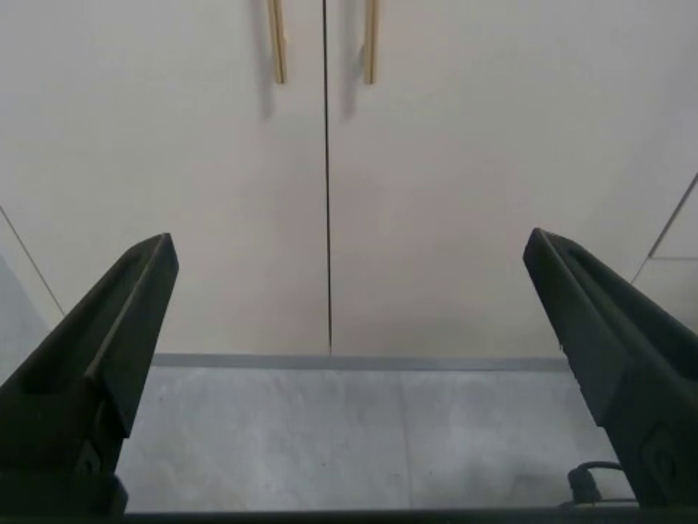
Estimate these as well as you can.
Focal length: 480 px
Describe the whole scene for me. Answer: Two pale cabinet doors with slim brass-coloured handles fill most of the view, with a grey surface below them. Dark gripper jaws reach in from the left and right, with nothing held between them. A small black object with a cable sits near the bottom right.
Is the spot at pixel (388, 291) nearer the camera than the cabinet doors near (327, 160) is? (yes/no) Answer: No.
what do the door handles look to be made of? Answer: They look like brass or another gold-toned metal.
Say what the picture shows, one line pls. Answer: A dark two-jaw gripper is open in front of a pair of closed off-white cabinet doors above a grey surface.
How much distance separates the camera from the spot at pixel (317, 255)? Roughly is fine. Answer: 576 mm.
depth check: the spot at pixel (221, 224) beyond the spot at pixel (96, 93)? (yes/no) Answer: Yes.
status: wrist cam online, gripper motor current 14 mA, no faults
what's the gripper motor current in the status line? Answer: The gripper motor current is 14 mA.
